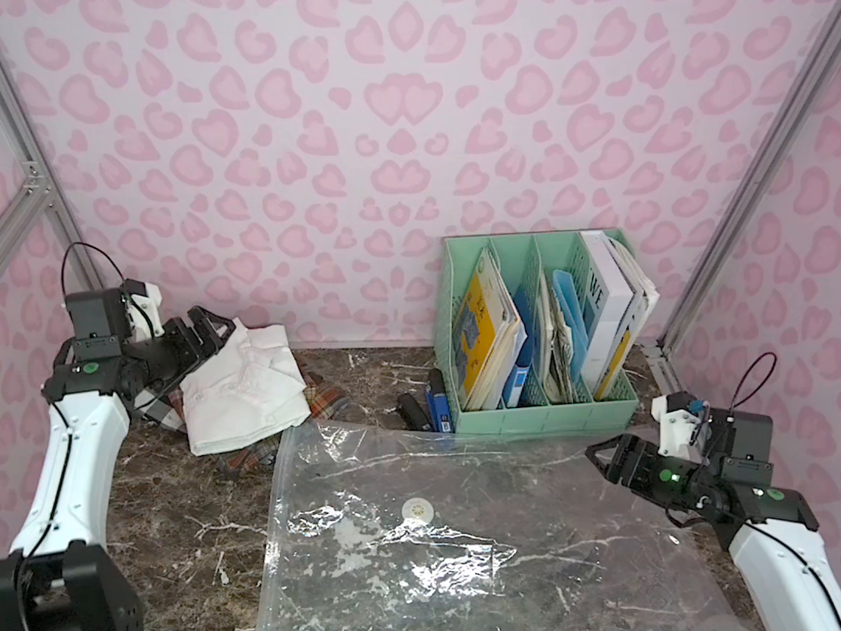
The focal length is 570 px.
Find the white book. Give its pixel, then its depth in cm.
(619, 297), 94.6 cm
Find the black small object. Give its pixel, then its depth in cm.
(409, 411), 109.5 cm
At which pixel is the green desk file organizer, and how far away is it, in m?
(527, 327), 0.903 m
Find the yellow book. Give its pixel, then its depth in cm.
(489, 332), 96.6 cm
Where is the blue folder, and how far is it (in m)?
(527, 307), 1.057 m
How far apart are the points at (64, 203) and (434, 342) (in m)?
0.744
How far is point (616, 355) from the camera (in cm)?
103.2
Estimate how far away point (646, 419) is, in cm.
110.8
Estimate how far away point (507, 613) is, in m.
0.871
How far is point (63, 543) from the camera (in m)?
0.455
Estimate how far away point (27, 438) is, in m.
0.958
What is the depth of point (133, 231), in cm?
105.8
